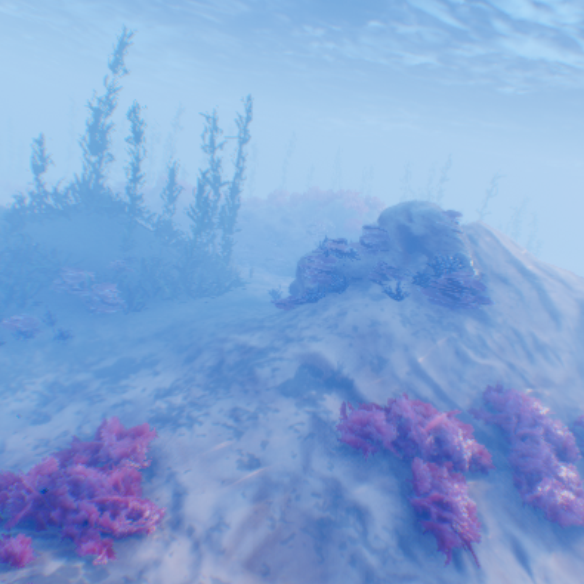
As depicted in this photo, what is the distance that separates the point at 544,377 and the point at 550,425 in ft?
6.11

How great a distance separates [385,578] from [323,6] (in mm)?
22927

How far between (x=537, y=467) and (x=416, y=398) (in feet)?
7.93

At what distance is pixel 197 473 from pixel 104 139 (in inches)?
552

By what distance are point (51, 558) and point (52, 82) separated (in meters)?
91.0

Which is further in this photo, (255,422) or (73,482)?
(255,422)

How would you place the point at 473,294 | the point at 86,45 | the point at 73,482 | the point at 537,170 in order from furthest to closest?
the point at 537,170 > the point at 86,45 > the point at 473,294 > the point at 73,482

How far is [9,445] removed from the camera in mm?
9982

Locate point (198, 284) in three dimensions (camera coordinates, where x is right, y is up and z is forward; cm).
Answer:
(-336, 29, 1800)

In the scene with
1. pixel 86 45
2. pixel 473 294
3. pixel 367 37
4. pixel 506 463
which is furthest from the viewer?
pixel 86 45

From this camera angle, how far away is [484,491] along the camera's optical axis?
785cm

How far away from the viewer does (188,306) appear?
16376mm

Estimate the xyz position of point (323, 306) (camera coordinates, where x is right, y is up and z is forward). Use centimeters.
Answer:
(87, -38, 1242)

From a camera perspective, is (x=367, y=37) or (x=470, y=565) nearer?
(x=470, y=565)

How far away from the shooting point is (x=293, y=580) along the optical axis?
638 cm

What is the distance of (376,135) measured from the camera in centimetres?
6855

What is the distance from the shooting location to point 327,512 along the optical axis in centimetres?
720

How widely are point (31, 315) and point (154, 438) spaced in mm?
7761

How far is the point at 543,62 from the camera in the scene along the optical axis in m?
22.9

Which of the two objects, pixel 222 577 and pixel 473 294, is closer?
pixel 222 577

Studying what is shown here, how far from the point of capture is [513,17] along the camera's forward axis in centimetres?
1825

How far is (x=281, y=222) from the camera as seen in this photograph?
1057 inches

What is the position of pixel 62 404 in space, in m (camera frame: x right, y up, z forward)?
(-5.14, -2.54, 11.40)
